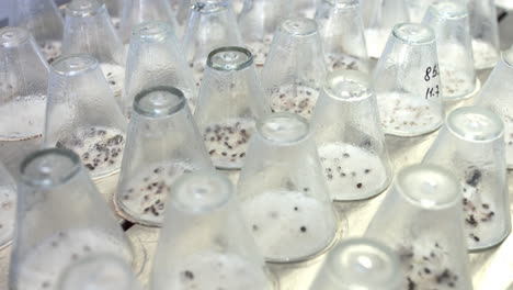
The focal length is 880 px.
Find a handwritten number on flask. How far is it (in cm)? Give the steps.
Location: (430, 76)
Endpoints: (432, 97), (435, 64)
Span in the image = √((435 − 432)² + (97 − 64)²) = 33 px
True span ≈ 3.3 cm
Depth = focal length × true span / span in the image = 880 × 3.3 / 33 = 88.0 cm
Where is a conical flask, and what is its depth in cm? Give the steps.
Location: (286, 191)
Endpoints: (274, 114), (297, 260)
Span in the image = √((297 − 274)² + (260 − 114)²) = 148 px
True span ≈ 12.5 cm
Depth = focal length × true span / span in the image = 880 × 12.5 / 148 = 74.3 cm
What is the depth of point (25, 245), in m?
0.705
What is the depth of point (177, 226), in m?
0.677
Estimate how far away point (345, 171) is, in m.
0.812
